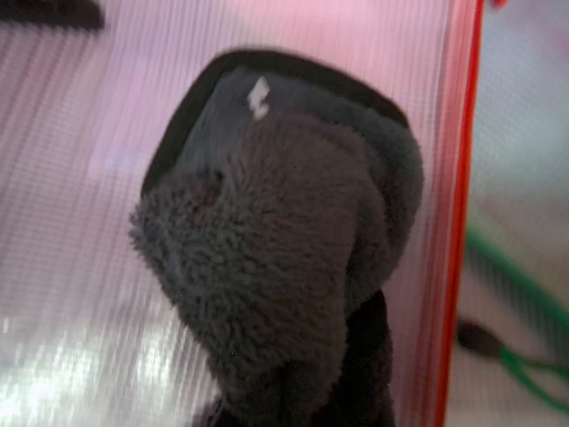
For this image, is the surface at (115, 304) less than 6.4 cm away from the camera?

no

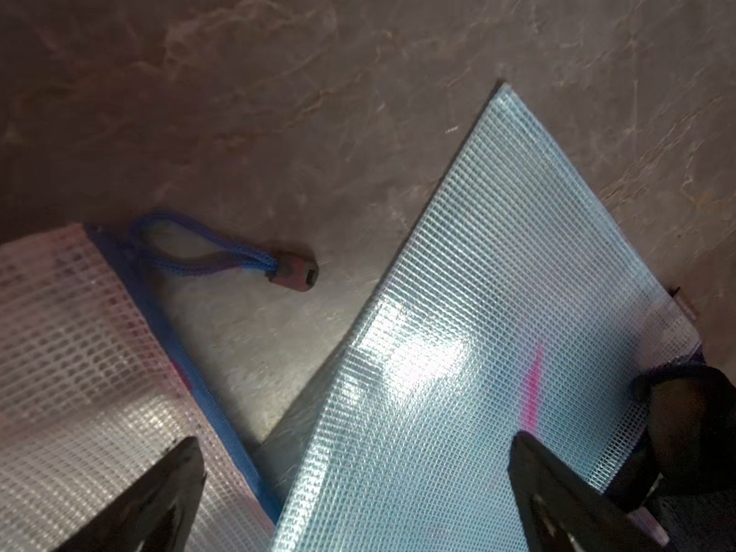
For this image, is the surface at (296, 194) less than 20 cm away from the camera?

yes

